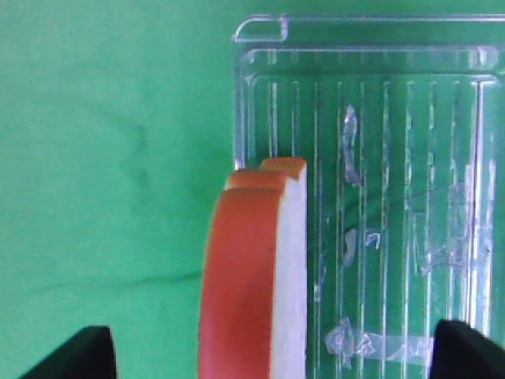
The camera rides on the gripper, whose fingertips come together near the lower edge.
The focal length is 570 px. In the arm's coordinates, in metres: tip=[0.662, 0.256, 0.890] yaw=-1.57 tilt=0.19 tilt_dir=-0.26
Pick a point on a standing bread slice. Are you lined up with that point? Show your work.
Standing bread slice: pixel (238, 343)
Going straight down, the gripper lands at: (264, 321)
Gap right in the picture ≈ -0.007 m
Gap up in the picture ≈ -0.005 m
Picture right, in the arm's axes = (cos(yaw), sin(yaw)) = (cos(-1.57), sin(-1.57)) = (0.001, -1.000)
Picture up, in the arm's axes = (-sin(yaw), cos(yaw)) = (1.000, 0.001)
Move = gap right × picture right + gap up × picture up = -0.007 × (0.001, -1.000) + (-0.005) × (1.000, 0.001) = (-0.005, 0.007) m
New position = tip + move = (0.662, 0.256) + (-0.005, 0.007) = (0.657, 0.263) m
Length of the move = √((-0.005)² + 0.007²) = 0.009 m
Lined up (within 0.02 m)? 0.009 < 0.02, so yes
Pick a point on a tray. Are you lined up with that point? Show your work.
Tray: pixel (424, 133)
Going straight down, the gripper lands at: (264, 321)
Gap right in the picture ≈ 0.084 m
Gap up in the picture ≈ 0.044 m
Picture right, in the arm's axes = (cos(yaw), sin(yaw)) = (cos(-1.57), sin(-1.57)) = (0.001, -1.000)
Picture up, in the arm's axes = (-sin(yaw), cos(yaw)) = (1.000, 0.001)
Move = gap right × picture right + gap up × picture up = 0.084 × (0.001, -1.000) + 0.044 × (1.000, 0.001) = (0.044, -0.084) m
New position = tip + move = (0.662, 0.256) + (0.044, -0.084) = (0.706, 0.172) m
Length of the move = √(0.044² + (-0.084)²) = 0.095 m
Lined up (within 0.02 m)? 0.095 ≥ 0.02, so no
